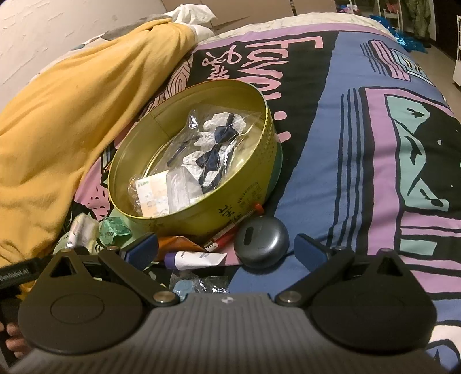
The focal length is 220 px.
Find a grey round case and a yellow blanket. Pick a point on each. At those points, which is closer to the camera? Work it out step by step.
Grey round case: pixel (260, 243), depth ~ 21.2 cm
Yellow blanket: pixel (72, 114), depth ~ 41.4 cm
Compare the depths: 21.2 < 41.4
Closer to the camera: grey round case
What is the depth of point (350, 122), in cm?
27.3
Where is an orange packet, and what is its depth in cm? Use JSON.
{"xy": [179, 243], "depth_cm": 23.9}
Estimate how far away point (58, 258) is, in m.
0.063
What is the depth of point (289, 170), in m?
0.280
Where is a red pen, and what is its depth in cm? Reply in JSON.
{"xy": [230, 230], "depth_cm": 24.8}
